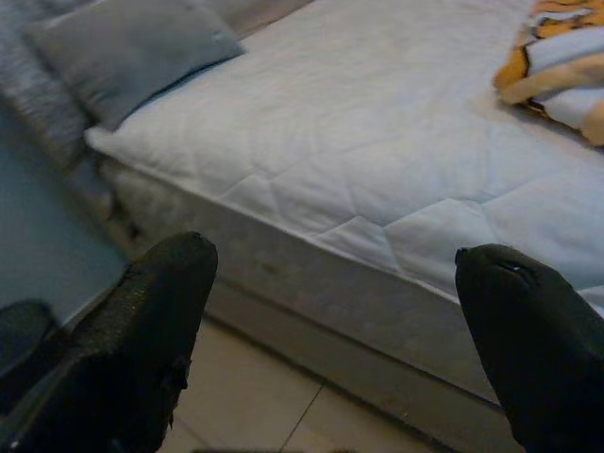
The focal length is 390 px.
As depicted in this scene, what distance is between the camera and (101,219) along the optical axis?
981 mm

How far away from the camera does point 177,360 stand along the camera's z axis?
77 millimetres

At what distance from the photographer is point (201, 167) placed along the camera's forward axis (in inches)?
25.87

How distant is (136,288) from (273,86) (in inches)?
29.33

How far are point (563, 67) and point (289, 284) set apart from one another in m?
0.472

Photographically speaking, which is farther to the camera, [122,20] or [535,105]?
[122,20]

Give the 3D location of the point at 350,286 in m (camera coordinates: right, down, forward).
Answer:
(0.064, 0.083, 0.546)

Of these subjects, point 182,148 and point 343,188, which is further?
point 182,148

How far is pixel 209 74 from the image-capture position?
2.993ft

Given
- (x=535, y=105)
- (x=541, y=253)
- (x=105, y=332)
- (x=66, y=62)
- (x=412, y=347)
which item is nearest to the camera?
(x=105, y=332)

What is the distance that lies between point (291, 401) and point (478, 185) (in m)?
0.673

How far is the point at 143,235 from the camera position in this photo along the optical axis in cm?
97.2

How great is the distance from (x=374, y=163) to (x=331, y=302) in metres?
0.234

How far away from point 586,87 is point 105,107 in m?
0.846

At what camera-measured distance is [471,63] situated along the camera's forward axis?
2.000 feet

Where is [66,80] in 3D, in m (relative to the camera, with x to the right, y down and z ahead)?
(-0.505, -0.312, 0.817)

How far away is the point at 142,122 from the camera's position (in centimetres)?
81.5

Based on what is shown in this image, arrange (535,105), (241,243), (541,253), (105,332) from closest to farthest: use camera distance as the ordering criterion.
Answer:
(105,332)
(541,253)
(535,105)
(241,243)

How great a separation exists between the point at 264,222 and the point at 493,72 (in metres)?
0.401

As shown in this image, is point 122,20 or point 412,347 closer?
point 412,347

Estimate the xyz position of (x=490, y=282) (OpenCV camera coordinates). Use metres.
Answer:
(0.040, 0.012, 0.084)

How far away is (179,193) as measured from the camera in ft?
2.316

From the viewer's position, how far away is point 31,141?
0.842m
